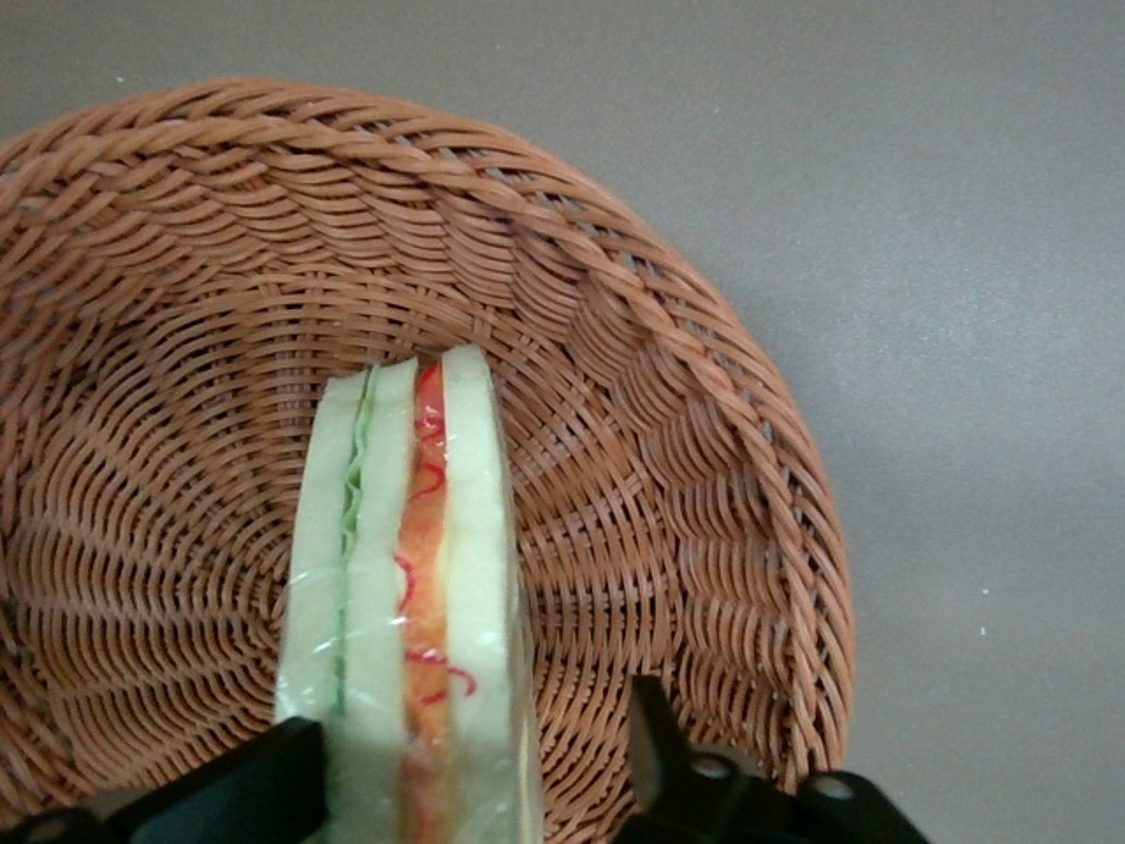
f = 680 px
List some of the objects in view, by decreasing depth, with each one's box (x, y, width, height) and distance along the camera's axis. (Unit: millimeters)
brown wicker basket: [0, 79, 853, 763], 195 mm
wrapped sandwich: [276, 346, 267, 498], 130 mm

